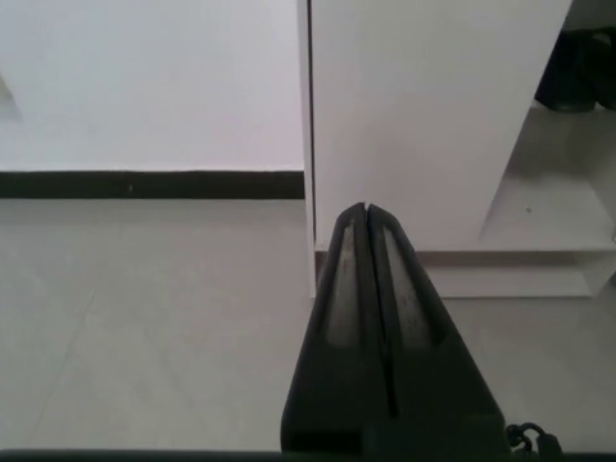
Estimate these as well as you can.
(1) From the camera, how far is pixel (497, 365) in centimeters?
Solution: Around 71.0 cm
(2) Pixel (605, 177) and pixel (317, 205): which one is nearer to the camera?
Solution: Pixel (317, 205)
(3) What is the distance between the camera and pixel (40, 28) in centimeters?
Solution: Around 74.9 cm
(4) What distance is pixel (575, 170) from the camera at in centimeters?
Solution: Around 81.5 cm
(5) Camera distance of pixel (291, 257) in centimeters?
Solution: Around 87.8 cm
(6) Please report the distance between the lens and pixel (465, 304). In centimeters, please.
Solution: Around 79.5 cm
